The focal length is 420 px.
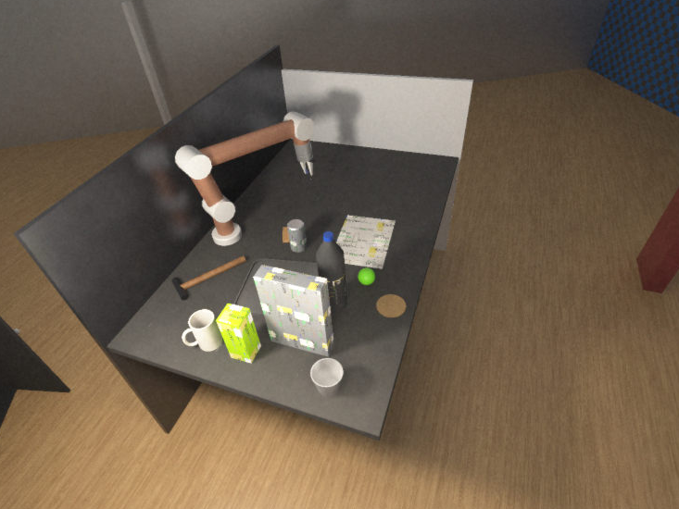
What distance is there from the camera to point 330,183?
2.009m

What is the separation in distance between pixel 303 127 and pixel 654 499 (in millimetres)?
1900

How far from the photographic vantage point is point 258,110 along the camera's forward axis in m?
1.993

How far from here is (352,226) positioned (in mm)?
1757

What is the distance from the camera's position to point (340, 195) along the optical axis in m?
1.929

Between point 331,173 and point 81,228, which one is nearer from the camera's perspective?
point 81,228

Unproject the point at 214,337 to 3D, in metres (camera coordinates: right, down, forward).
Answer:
(-0.395, 0.261, 1.300)

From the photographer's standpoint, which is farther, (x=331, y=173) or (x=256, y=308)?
(x=331, y=173)

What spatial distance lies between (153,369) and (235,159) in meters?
0.962

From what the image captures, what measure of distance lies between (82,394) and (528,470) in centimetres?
198.5

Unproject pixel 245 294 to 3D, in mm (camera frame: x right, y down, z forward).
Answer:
(-343, 146, 1496)

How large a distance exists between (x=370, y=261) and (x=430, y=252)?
23.7 centimetres

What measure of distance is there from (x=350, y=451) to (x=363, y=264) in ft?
2.551

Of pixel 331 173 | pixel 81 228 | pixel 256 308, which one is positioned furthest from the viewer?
pixel 331 173

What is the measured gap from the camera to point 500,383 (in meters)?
1.887

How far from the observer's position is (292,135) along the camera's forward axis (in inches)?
66.09

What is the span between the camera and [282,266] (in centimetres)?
159.7

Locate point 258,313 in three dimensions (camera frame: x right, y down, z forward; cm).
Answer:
(-27.7, 20.1, 141.6)

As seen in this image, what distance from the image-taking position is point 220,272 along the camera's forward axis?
5.164 ft

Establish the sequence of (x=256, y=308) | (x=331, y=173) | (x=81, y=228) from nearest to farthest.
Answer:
(x=81, y=228) < (x=256, y=308) < (x=331, y=173)

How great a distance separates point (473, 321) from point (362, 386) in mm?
1127

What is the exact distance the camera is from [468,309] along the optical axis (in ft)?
7.242
